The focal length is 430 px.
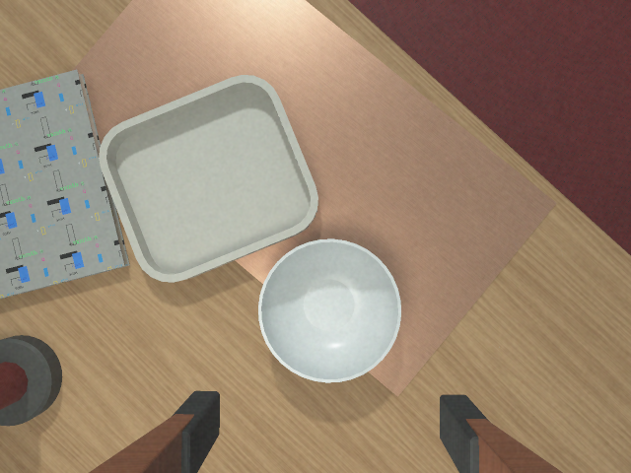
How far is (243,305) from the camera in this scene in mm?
465

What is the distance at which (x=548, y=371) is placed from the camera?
1.503ft

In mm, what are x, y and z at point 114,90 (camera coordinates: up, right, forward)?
(161, -220, 473)

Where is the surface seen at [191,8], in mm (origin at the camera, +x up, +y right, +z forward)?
(252, -136, 475)

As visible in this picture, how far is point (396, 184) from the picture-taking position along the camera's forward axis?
465 mm

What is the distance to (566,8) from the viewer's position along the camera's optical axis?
1.266 m

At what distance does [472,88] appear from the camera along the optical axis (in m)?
1.262

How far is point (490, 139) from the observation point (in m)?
0.467

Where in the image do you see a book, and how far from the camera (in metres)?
(53,188), 0.457 metres

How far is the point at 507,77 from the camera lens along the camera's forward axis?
4.141 feet

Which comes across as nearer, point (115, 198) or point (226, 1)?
point (115, 198)

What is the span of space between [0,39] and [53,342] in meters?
0.340

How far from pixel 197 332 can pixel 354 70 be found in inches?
13.06

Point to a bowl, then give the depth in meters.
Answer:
(329, 310), 0.458 meters

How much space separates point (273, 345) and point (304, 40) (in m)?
0.326

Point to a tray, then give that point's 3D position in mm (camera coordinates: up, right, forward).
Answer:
(208,178), at (62, -116, 465)

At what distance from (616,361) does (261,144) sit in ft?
1.456

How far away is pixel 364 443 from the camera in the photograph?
1.503ft

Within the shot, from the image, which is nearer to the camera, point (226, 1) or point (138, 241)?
point (138, 241)
